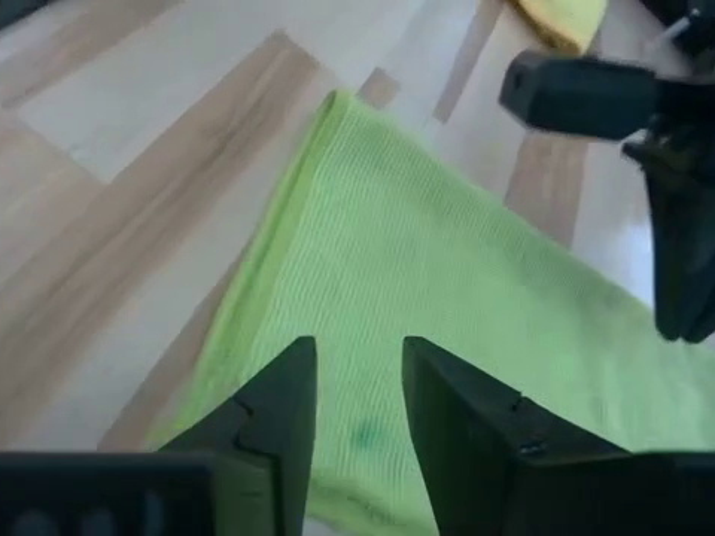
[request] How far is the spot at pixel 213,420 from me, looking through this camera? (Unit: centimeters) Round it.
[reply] 6
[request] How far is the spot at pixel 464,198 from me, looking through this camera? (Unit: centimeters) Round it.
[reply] 22
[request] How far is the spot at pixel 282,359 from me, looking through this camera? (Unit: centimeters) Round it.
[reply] 9
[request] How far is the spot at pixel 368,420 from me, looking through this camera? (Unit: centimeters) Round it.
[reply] 15
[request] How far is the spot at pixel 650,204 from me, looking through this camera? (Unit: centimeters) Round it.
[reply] 20
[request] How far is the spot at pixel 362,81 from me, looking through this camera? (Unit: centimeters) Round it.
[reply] 22
